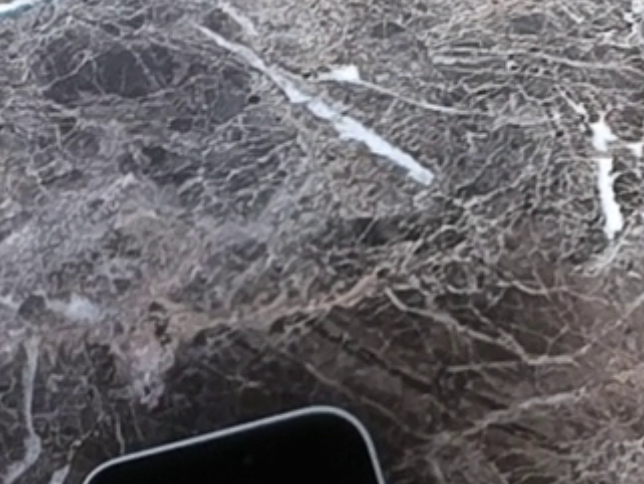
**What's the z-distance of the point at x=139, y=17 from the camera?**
The point at x=139, y=17 sits about 21 cm away.

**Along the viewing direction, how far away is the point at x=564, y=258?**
18 cm, roughly.

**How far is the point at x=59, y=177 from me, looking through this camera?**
It's roughly 18 cm from the lens.

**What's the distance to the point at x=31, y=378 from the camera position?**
It's 16 cm away.

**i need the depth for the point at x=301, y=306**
Estimated at 17 cm.

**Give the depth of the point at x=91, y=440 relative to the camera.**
That's 16 cm.

